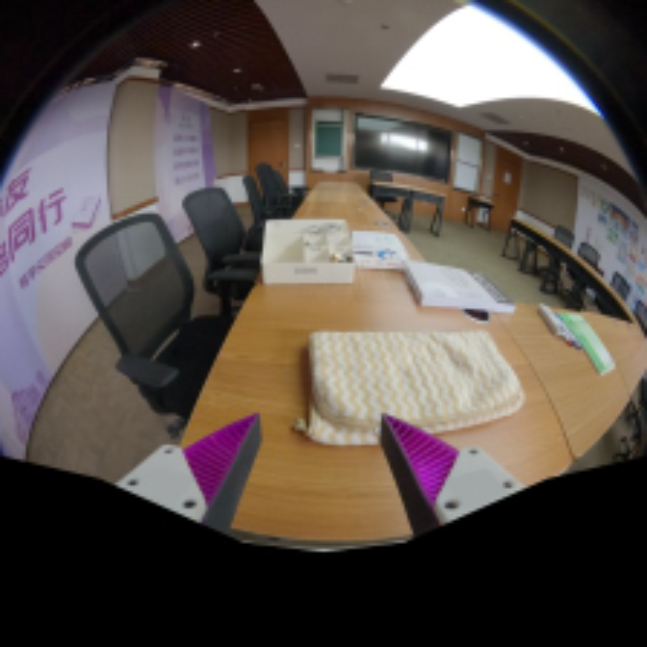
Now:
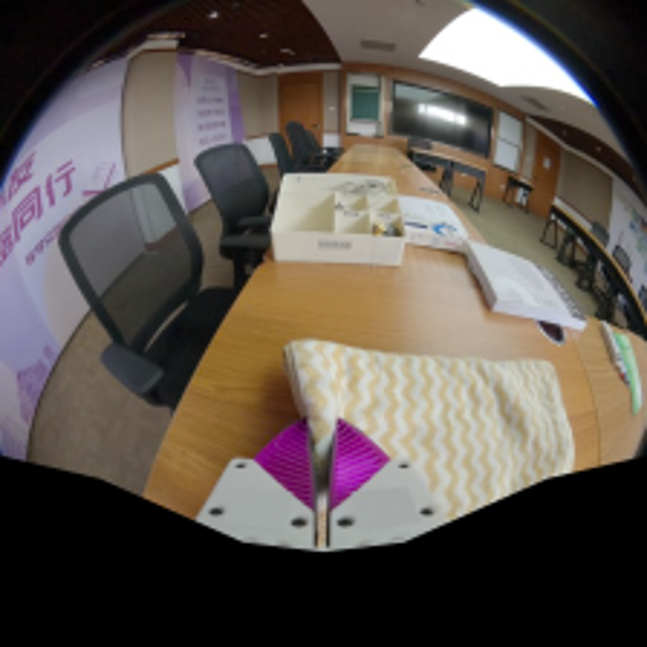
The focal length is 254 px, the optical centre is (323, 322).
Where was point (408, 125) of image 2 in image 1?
[370, 157]
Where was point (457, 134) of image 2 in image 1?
[418, 161]
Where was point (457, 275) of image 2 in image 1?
[396, 286]
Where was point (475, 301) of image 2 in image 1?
[409, 301]
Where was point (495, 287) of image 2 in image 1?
[422, 289]
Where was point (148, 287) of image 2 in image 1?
[150, 312]
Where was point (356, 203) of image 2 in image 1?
[319, 241]
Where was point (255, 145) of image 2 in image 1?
[228, 185]
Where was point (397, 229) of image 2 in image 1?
[348, 257]
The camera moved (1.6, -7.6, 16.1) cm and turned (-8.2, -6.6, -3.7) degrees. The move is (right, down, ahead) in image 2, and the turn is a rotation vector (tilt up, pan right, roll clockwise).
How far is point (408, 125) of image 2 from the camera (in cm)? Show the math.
Same point in image 1: (370, 157)
Lens distortion: too large to triangulate
Estimated depth ≈ 371.9 cm
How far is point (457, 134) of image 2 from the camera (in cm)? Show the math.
Same point in image 1: (418, 161)
Lens distortion: too large to triangulate
Estimated depth ≈ 354.8 cm
